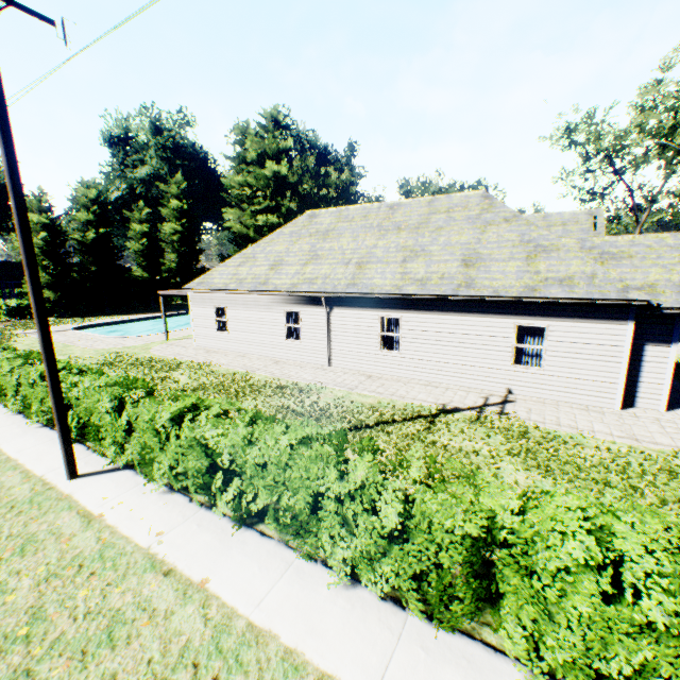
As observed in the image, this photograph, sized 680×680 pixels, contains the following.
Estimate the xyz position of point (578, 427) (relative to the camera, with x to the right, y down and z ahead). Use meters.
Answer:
(6.65, 2.44, 9.48)

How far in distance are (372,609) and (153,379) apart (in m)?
12.8

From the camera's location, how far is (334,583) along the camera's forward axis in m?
4.70

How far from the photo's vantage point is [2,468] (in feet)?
25.5

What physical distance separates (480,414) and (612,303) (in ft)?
16.1

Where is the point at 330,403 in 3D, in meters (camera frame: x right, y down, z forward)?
(-0.31, 2.14, 11.49)

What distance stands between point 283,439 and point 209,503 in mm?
2344

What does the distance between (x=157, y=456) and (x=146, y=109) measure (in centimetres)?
5422

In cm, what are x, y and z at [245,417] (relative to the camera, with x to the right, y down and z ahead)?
(-182, 149, 657)

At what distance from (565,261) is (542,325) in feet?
7.71

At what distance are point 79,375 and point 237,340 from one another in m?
9.27

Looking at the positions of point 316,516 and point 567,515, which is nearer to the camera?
point 567,515

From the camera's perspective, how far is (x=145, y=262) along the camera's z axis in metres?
40.9

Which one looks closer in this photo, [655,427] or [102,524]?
[102,524]

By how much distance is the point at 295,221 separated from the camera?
20.4 meters

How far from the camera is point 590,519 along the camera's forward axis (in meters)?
3.76

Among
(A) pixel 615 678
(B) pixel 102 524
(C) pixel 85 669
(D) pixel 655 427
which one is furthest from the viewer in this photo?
(D) pixel 655 427

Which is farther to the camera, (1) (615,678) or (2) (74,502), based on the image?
(2) (74,502)

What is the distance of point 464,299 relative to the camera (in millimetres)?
11797

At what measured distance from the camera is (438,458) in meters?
7.99

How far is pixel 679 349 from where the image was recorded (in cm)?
1755

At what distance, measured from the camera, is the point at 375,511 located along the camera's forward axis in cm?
635

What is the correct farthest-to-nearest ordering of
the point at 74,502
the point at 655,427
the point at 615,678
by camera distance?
the point at 655,427, the point at 74,502, the point at 615,678
